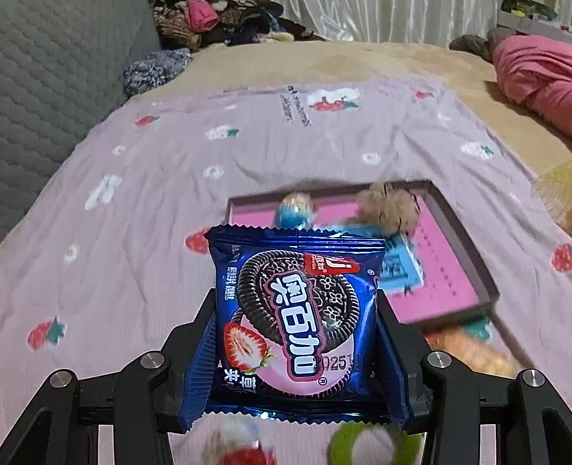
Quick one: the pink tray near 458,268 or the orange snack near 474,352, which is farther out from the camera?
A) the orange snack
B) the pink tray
B)
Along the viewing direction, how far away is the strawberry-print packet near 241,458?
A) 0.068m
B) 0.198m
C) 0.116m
B)
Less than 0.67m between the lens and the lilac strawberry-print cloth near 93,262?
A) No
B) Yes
B)
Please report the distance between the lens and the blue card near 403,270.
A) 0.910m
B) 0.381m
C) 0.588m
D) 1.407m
B)
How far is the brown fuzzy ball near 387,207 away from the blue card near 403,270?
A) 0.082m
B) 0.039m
A)
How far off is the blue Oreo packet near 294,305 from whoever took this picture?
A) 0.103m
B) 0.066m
A)
